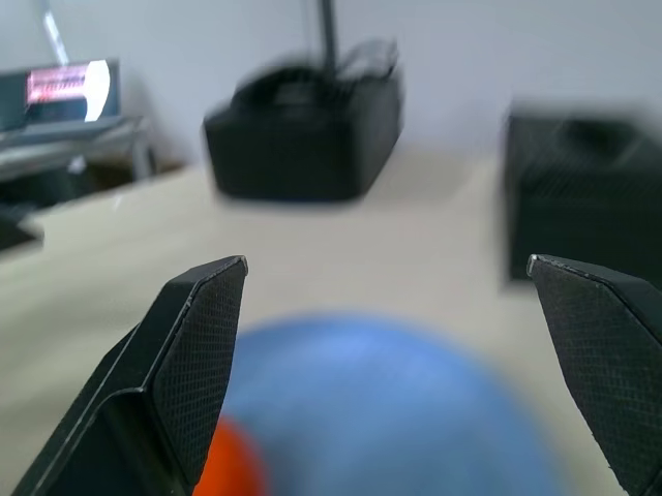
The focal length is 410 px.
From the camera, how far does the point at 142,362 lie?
0.061m

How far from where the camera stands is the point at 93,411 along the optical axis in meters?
0.054

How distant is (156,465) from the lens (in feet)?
0.204

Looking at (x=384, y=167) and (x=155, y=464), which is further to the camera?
(x=384, y=167)

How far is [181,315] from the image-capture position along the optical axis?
6.9 cm

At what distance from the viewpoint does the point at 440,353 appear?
0.779 ft

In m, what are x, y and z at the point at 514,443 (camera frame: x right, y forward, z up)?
(0.086, 0.183, -0.089)

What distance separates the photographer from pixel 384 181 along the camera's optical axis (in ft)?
1.796

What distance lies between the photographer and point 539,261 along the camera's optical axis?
0.325 feet

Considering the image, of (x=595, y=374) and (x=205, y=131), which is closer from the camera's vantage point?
(x=595, y=374)

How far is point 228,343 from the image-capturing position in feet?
0.290

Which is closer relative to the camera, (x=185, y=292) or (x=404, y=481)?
(x=185, y=292)

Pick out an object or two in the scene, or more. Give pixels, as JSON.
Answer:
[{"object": "fruit", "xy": [229, 466]}, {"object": "plate", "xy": [414, 414]}]

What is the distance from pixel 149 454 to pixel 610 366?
0.079m

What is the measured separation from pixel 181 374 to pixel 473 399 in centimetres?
18.3

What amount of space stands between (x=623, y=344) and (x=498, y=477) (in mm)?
135

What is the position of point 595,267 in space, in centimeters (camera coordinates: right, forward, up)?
(5.7, 8.5, -0.4)

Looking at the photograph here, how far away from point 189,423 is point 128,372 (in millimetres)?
15
